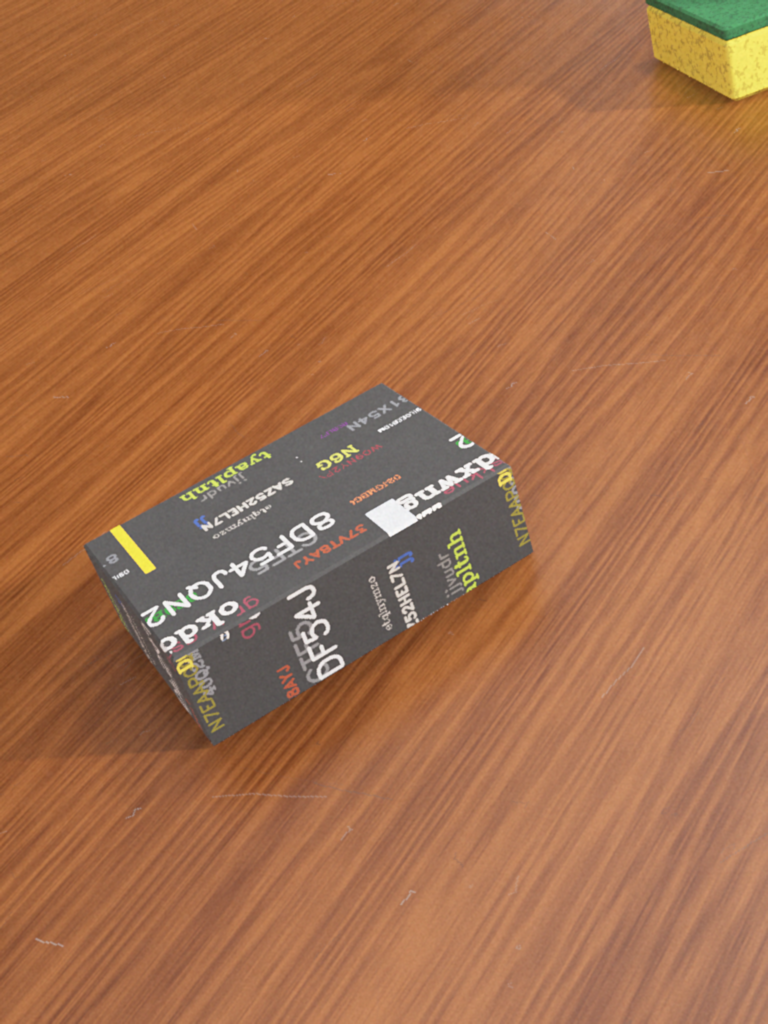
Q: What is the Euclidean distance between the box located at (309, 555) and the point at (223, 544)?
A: 29 millimetres
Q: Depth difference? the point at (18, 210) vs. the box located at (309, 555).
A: 395 millimetres
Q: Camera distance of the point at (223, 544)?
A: 375 millimetres
